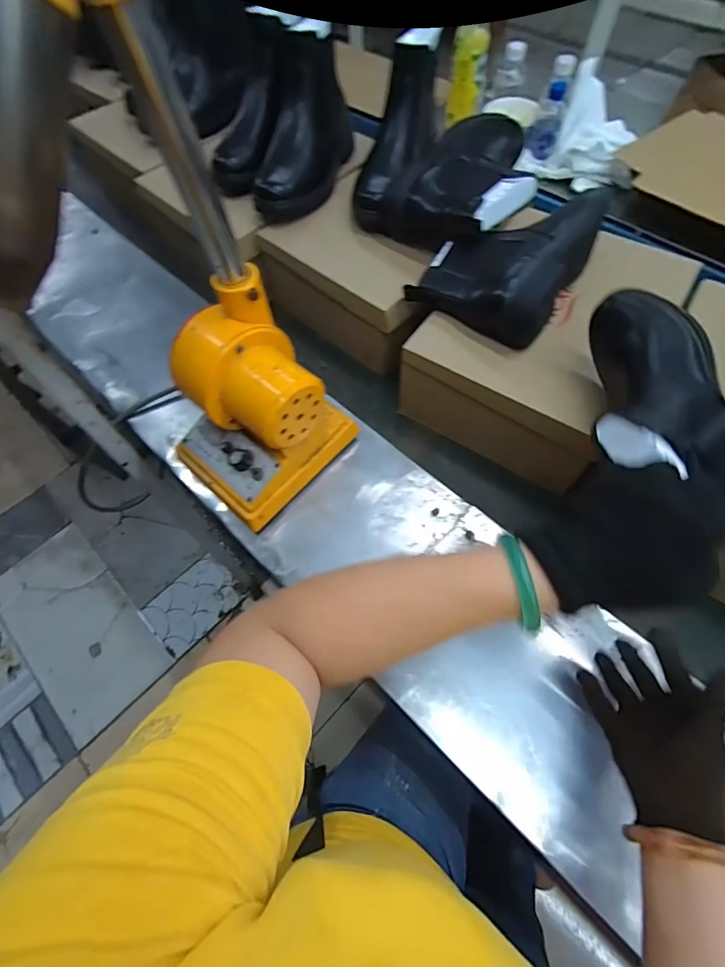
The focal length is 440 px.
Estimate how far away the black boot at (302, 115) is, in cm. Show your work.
Edge pixels: (328, 37), (292, 221)
Actual size ≈ 27.1 cm
Apparent size = √((328 - 292)² + (221 - 37)²) = 187 px
Depth = focal length · actual size / apparent size = 440 · 27.1 / 187 = 63.8 cm
